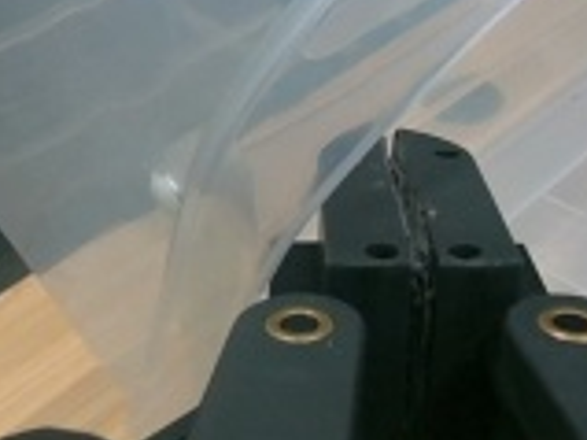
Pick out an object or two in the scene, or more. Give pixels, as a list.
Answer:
- lid (108, 46)

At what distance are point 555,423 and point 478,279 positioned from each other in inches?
0.90

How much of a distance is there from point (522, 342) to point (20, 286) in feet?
1.251

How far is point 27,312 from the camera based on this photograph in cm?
40.5

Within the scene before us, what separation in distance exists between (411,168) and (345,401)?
54 mm

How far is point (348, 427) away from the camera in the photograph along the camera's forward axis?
2.52 inches

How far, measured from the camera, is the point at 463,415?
9.0 centimetres

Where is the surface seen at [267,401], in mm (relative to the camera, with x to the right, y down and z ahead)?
(-2, 15, 67)

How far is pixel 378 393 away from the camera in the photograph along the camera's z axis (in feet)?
0.295

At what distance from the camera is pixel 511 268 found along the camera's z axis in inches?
3.39

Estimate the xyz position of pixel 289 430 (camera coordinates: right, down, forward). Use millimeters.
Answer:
(0, 17, 64)

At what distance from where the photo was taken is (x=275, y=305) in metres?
0.082

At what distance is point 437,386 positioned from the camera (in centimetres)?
8.9

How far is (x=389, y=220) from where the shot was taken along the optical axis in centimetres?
9.7
